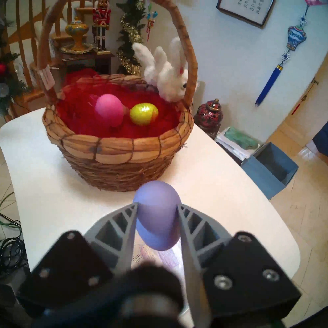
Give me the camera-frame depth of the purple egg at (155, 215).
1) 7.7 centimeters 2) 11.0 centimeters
2)

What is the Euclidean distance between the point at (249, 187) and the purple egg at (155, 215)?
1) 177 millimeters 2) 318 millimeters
2)

